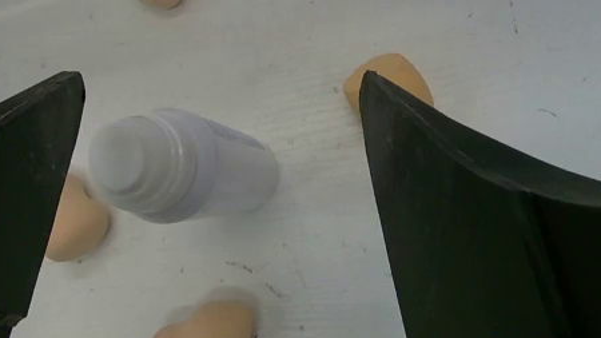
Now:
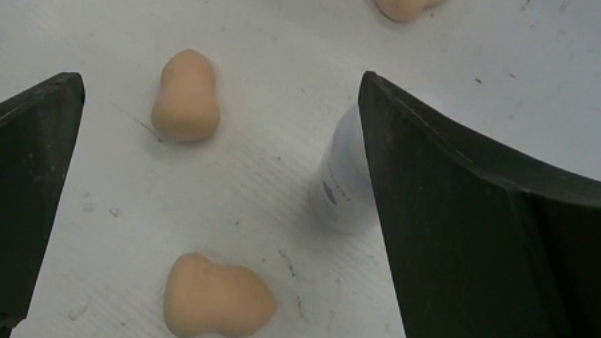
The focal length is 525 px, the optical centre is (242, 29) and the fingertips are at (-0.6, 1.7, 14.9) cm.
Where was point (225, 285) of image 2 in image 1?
[194, 331]
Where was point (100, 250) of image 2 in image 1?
out of view
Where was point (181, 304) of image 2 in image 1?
out of view
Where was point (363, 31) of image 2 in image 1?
[160, 34]
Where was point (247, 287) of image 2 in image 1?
[215, 318]
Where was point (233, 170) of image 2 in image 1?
[150, 233]
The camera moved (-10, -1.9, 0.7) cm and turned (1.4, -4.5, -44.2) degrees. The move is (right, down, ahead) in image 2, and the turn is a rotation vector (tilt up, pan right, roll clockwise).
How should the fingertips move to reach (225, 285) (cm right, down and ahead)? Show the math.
In image 1: (194, 331)
Lens distortion: small
Without the rotation = (194, 331) rotated by (-1.4, 4.5, 44.2) degrees = (31, 237)
Disparity in x = 31 − 225 = -194 px
Pixels from centre = 31 − 242 = -211 px
Depth = (focal length × move right − pixels from centre × move ahead) ÷ disparity = (525 × (-10) − (-211) × 0.7) ÷ (-194) = (-5250 − (-147.7)) ÷ (-194) = -5102.3 ÷ (-194) = 26.3 cm
Right of the camera = (x − centre x) × depth ÷ focal length = (225 − 242) × 26.3 ÷ 525 = -0.9 cm
Down from the camera = (y − centre y) × depth ÷ focal length = (285 − 29) × 26.3 ÷ 525 = 12.8 cm
From the fingertips = (right, down, depth) − fingertips = (-0.9, 12.8, 26.3) − (-0.6, 1.7, 14.9) = (-0.3, 11.1, 11.4) cm
Between the fingers? no
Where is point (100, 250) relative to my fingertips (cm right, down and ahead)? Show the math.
In image 1: out of view, so can't triangulate
Estimated depth ≈ 29.3 cm
Right of the camera ≈ -8.0 cm
Down from the camera ≈ 12.5 cm
From the fingertips = (right, down, depth) − fingertips = (-8.0, 12.5, 29.3) − (-0.6, 1.7, 14.9) = (-7.4, 10.8, 14.4) cm
Between the fingers? no
